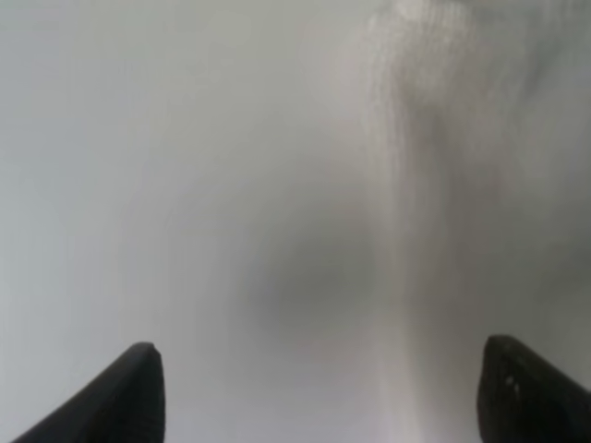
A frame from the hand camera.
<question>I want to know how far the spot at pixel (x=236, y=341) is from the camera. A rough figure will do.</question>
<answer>Along the camera's viewing axis, the spot at pixel (x=236, y=341) is 156 millimetres out.</answer>
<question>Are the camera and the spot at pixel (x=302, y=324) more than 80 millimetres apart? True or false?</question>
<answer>true</answer>
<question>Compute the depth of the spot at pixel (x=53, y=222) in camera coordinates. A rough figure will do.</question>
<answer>The photo places the spot at pixel (x=53, y=222) at a depth of 147 millimetres.</answer>
